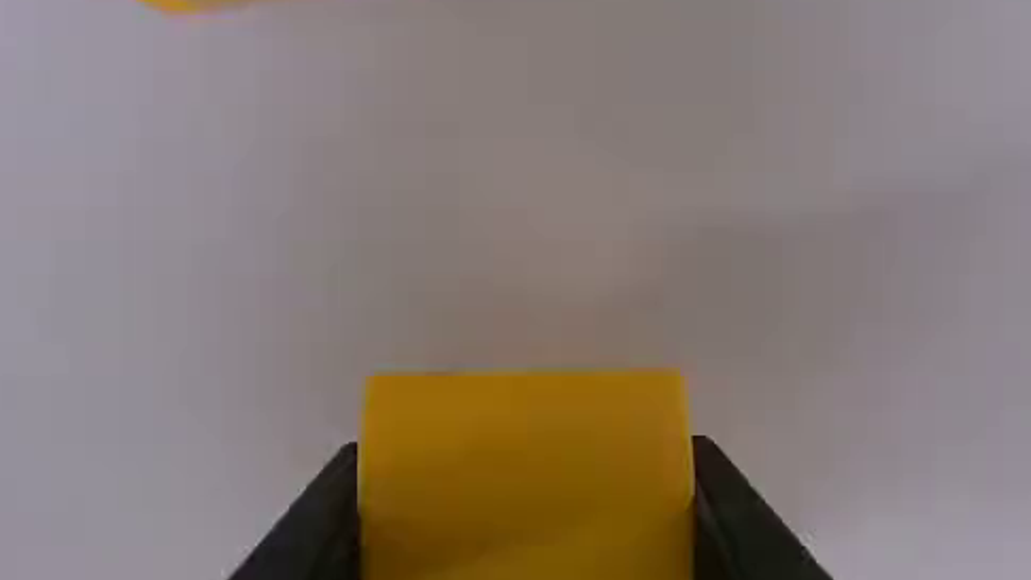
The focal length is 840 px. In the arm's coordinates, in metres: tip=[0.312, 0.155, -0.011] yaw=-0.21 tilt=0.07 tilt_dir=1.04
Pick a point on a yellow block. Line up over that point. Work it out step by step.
Yellow block: pixel (528, 502)
Going straight down, the gripper lands at: (535, 487)
Offset right in the image ≈ 0.000 m
Offset up in the image ≈ 0.010 m
Image right, in the arm's axes = (cos(yaw), sin(yaw)) = (cos(-0.21), sin(-0.21)) = (0.978, -0.208)
Image up, in the arm's axes = (-sin(yaw), cos(yaw)) = (0.208, 0.978)
Move = offset right * image right + offset up * image up = 0.000 * (0.978, -0.208) + 0.010 * (0.208, 0.978) = (0.002, 0.010) m
Goal = tip + move = (0.312, 0.155) + (0.002, 0.010) = (0.314, 0.165) m
Length of the move = sqrt(0.002^2 + 0.010^2) = 0.010 m
Lined up before the move (within 0.02 m)? 0.010 < 0.02, so yes
